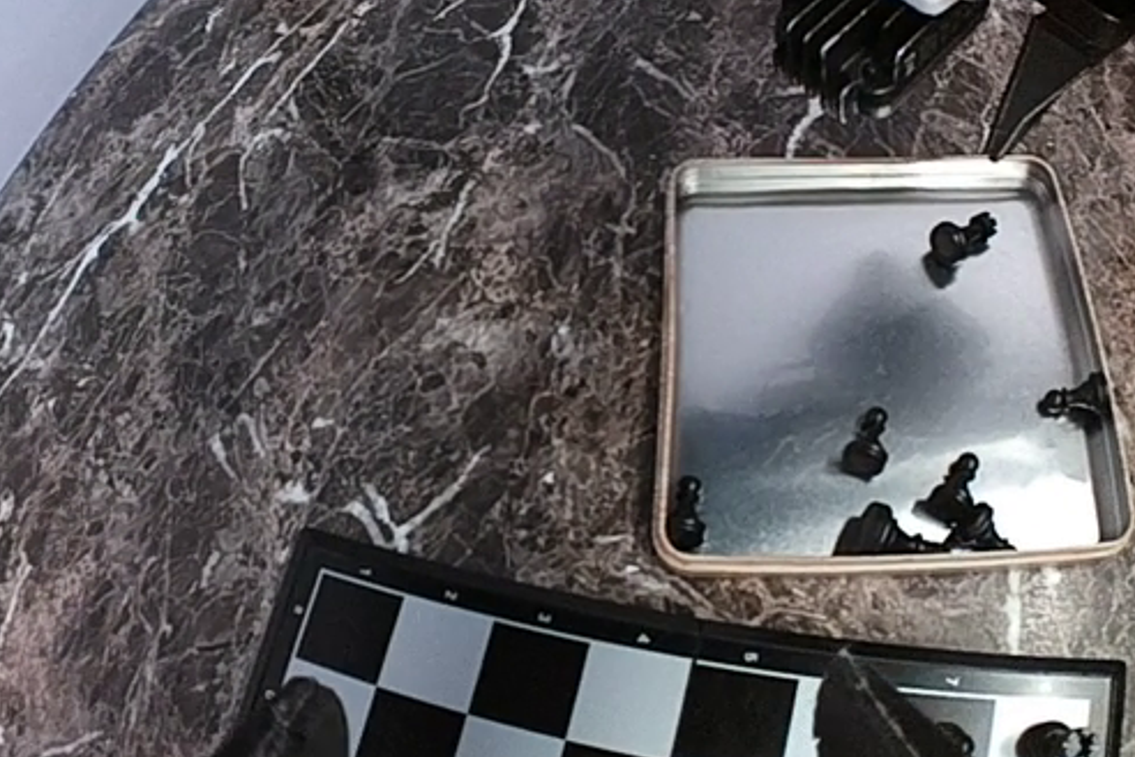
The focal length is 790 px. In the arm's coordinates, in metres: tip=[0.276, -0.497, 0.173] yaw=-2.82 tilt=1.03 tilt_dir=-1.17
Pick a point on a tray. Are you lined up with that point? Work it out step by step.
Tray: at (810, 317)
Where the gripper would land if it went straight down: (649, 748)
Error right in the image: about 0.069 m
Error up in the image: about 0.151 m
Image right, in the arm's axes = (cos(yaw), sin(yaw)) = (cos(-2.82), sin(-2.82)) = (-0.949, -0.316)
Image up, in the arm's axes = (-sin(yaw), cos(yaw)) = (0.316, -0.949)
Move = error right * image right + error up * image up = 0.069 * (-0.949, -0.316) + 0.151 * (0.316, -0.949) = (-0.018, -0.165) m
Target = tip + move = (0.276, -0.497) + (-0.018, -0.165) = (0.258, -0.662) m
Length of the move = sqrt((-0.018)^2 + (-0.165)^2) = 0.166 m
Lined up (within 0.02 m)? 0.166 >= 0.02, so no
